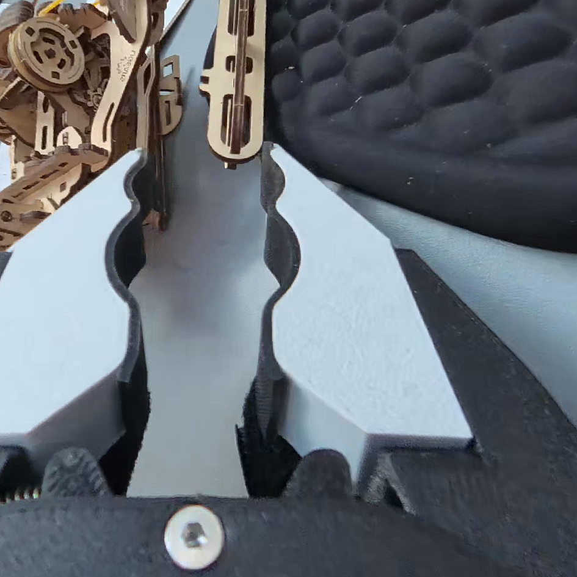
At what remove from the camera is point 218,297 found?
0.178 m

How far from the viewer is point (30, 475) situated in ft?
0.217

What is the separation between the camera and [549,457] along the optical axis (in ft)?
0.236

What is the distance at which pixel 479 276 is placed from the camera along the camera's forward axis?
127 millimetres

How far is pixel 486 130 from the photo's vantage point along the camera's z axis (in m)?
0.110

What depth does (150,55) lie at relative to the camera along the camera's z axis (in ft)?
0.578

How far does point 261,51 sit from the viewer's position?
6.04 inches

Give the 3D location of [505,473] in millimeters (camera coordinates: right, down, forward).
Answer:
(24, 20, 69)

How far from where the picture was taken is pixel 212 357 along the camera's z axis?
0.174 metres

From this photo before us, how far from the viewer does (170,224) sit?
0.205 metres
